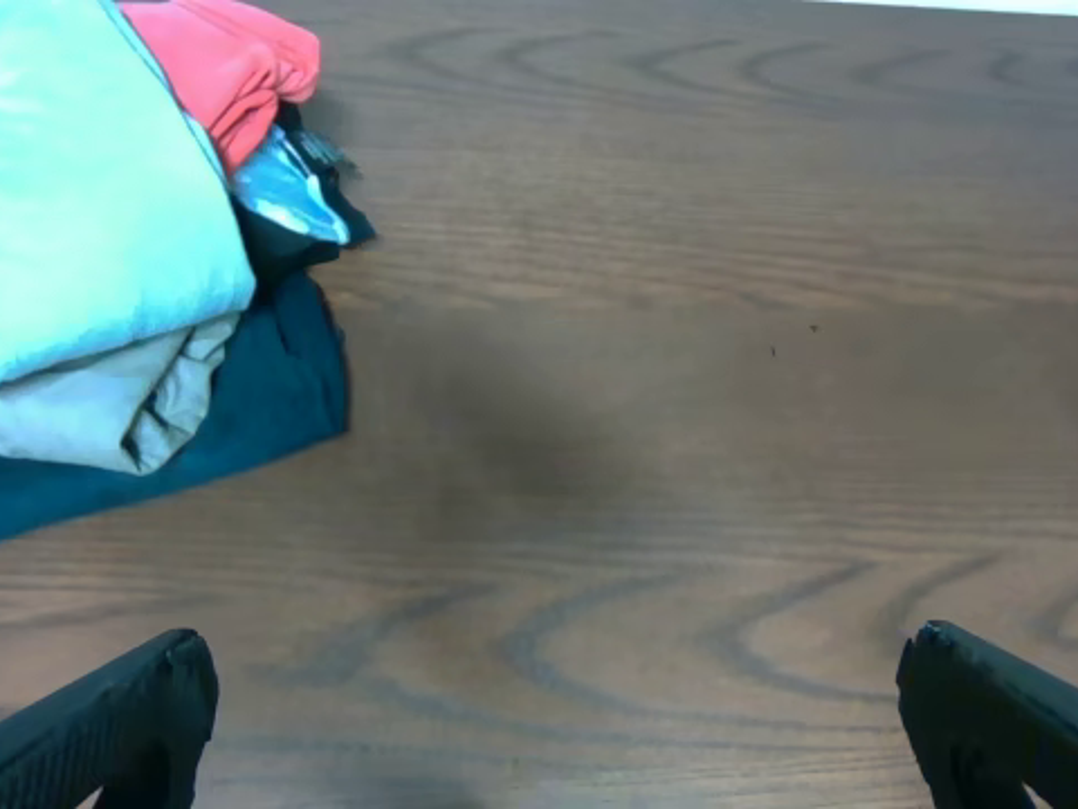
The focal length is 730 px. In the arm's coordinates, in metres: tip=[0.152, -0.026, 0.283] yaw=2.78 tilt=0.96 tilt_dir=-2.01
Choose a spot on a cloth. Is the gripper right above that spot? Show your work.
Cloth: at (28, 160)
Spot straight below the gripper: (482, 765)
Offset right in the image ~ -0.217 m
Offset up in the image ~ 0.226 m
Image right, in the arm's axes = (cos(yaw), sin(yaw)) = (cos(2.78), sin(2.78)) = (-0.935, 0.354)
Image up, in the arm's axes = (-sin(yaw), cos(yaw)) = (-0.354, -0.935)
Move = offset right * image right + offset up * image up = -0.217 * (-0.935, 0.354) + 0.226 * (-0.354, -0.935) = (0.123, -0.288) m
New position = tip + move = (0.152, -0.026) + (0.123, -0.288) = (0.275, -0.314) m
Length of the move = sqrt(0.123**2 + (-0.288)**2) = 0.313 m
Lined up (within 0.02 m)? 0.313 >= 0.02, so no
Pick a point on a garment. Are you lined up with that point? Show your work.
Garment: at (236, 57)
Spot straight below the gripper: (482, 765)
Offset right in the image ~ -0.159 m
Offset up in the image ~ 0.339 m
Image right, in the arm's axes = (cos(yaw), sin(yaw)) = (cos(2.78), sin(2.78)) = (-0.935, 0.354)
Image up, in the arm's axes = (-sin(yaw), cos(yaw)) = (-0.354, -0.935)
Move = offset right * image right + offset up * image up = -0.159 * (-0.935, 0.354) + 0.339 * (-0.354, -0.935) = (0.029, -0.373) m
New position = tip + move = (0.152, -0.026) + (0.029, -0.373) = (0.181, -0.399) m
Length of the move = sqrt(0.029**2 + (-0.373)**2) = 0.374 m
Lined up (within 0.02 m)? 0.374 >= 0.02, so no
